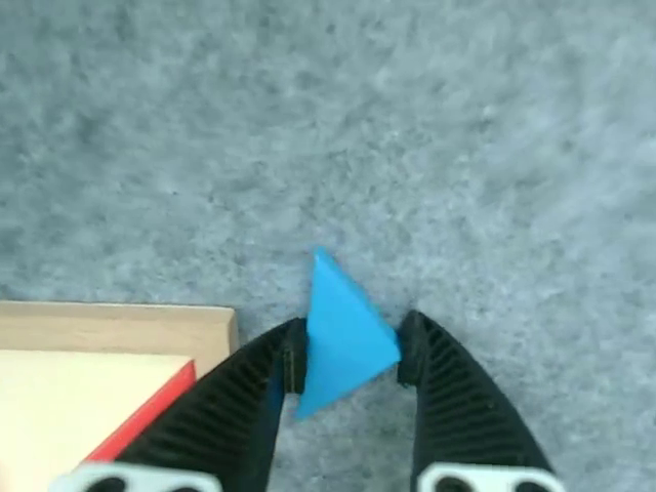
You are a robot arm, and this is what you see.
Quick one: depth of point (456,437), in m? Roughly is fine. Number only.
0.08
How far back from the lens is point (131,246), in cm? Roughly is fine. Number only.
11
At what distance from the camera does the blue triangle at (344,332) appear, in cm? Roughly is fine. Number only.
11
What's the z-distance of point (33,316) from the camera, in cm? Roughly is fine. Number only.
11
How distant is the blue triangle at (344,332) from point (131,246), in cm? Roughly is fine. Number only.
5
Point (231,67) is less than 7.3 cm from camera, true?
no
